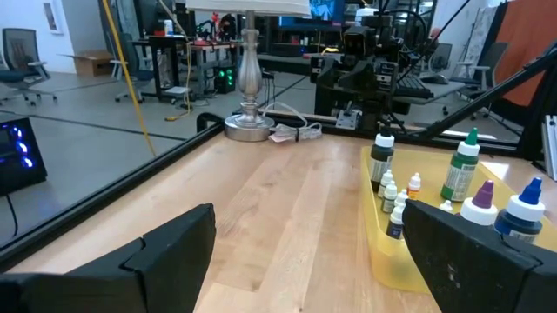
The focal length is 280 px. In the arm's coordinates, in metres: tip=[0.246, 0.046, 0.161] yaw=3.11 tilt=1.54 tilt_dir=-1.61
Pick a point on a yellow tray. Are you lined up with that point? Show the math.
Yellow tray: at (397, 274)
Where the gripper would land, going straight down: below the image
Offset right in the image ≈ 0.115 m
Offset up in the image ≈ 0.124 m
Image right, in the arm's axes = (cos(yaw), sin(yaw)) = (cos(3.11), sin(3.11)) = (-1.000, 0.032)
Image up, in the arm's axes = (-sin(yaw), cos(yaw)) = (-0.032, -1.000)
Move = offset right * image right + offset up * image up = 0.115 * (-1.000, 0.032) + 0.124 * (-0.032, -1.000) = (-0.119, -0.120) m
New position = tip + move = (0.246, 0.046) + (-0.119, -0.120) = (0.127, -0.074) m
Distance to move = sqrt((-0.119)^2 + (-0.120)^2) = 0.169 m
Lined up (within 0.02 m)? 0.169 >= 0.02, so no
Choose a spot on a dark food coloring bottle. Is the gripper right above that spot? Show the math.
Dark food coloring bottle: at (381, 148)
Where the gripper would land, going straight down: below the image
Offset right in the image ≈ 0.153 m
Offset up in the image ≈ 0.322 m
Image right, in the arm's axes = (cos(yaw), sin(yaw)) = (cos(3.11), sin(3.11)) = (-1.000, 0.032)
Image up, in the arm's axes = (-sin(yaw), cos(yaw)) = (-0.032, -1.000)
Move = offset right * image right + offset up * image up = 0.153 * (-1.000, 0.032) + 0.322 * (-0.032, -1.000) = (-0.163, -0.317) m
New position = tip + move = (0.246, 0.046) + (-0.163, -0.317) = (0.083, -0.271) m
Distance to move = sqrt((-0.163)^2 + (-0.317)^2) = 0.356 m
Lined up (within 0.02 m)? 0.356 >= 0.02, so no
